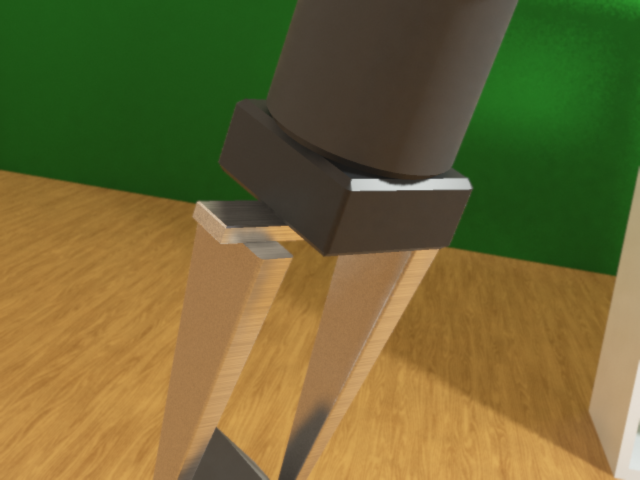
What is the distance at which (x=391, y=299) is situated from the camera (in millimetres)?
379

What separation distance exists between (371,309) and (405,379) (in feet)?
4.994

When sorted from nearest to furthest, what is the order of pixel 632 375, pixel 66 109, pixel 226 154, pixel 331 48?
pixel 331 48, pixel 226 154, pixel 632 375, pixel 66 109

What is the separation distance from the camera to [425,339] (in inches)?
85.03

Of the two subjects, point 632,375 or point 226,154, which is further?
point 632,375

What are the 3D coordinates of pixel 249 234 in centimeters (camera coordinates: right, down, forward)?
(-2.1, -0.2, 33.1)

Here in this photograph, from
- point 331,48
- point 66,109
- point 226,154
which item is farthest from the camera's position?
point 66,109

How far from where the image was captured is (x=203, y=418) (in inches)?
14.11

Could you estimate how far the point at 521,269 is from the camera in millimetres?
3021

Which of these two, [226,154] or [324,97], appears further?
[226,154]

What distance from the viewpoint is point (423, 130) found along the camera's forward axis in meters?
0.320

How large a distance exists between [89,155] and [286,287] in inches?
42.71

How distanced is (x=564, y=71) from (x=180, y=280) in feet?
4.320

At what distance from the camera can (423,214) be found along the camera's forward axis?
34.1 centimetres

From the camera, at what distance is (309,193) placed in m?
0.326

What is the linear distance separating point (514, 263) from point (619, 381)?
1.437 m

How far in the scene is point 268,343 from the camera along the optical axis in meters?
1.970

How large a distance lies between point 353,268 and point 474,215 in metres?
2.793

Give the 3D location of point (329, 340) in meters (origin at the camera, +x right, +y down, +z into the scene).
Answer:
(0.003, 0.036, 0.401)

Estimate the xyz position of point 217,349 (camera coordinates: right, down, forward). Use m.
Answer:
(-0.031, 0.034, 0.346)

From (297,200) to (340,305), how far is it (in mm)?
76

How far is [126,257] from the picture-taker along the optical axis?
8.023 ft
